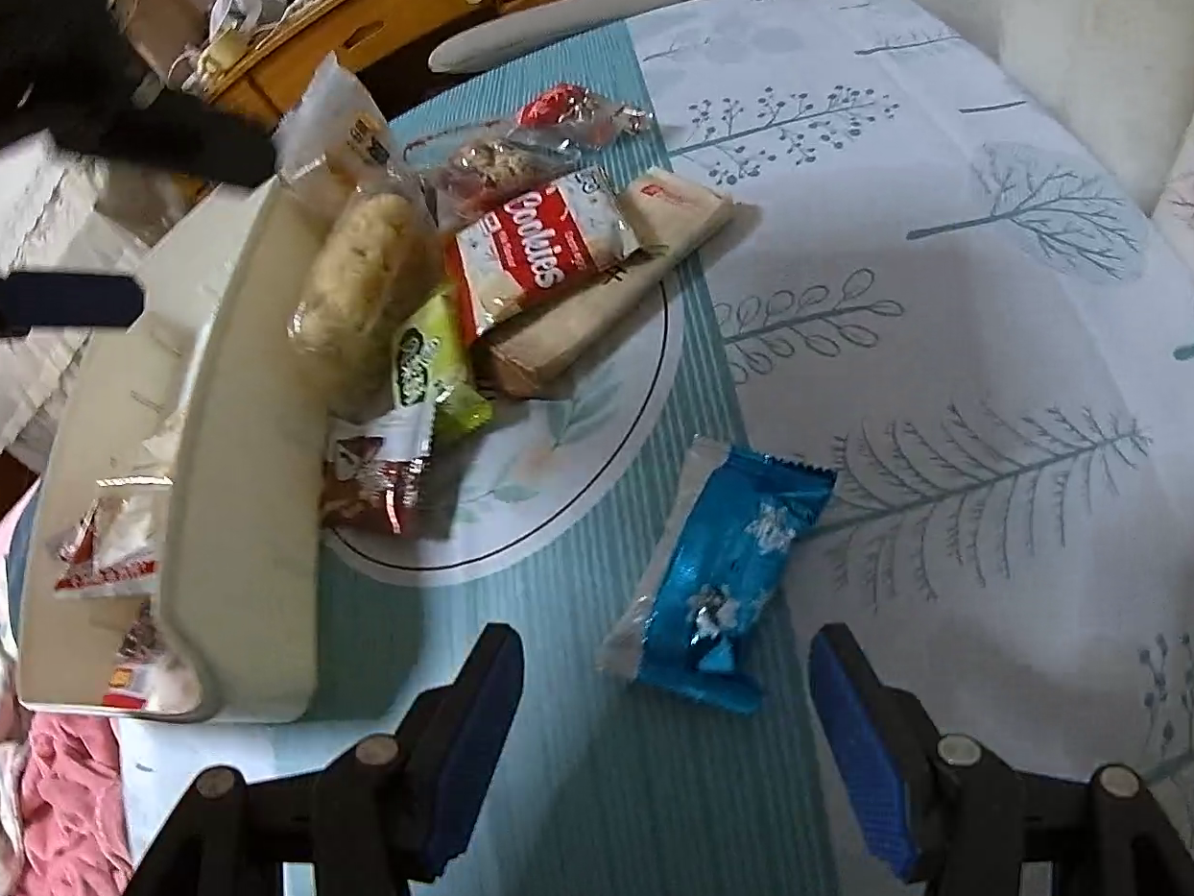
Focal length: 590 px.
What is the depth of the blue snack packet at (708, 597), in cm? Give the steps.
Physical span ~ 7.7 cm
Endpoints: (675, 695), (759, 452)
Apparent span = sqrt((759 - 675)**2 + (695 - 452)**2) = 257 px
Distance from the camera = focal length * physical span / apparent span = 590 * 7.7 / 257 = 17.7 cm
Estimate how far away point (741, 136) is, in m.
0.27
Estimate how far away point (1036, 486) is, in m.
0.17
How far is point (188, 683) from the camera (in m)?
0.14
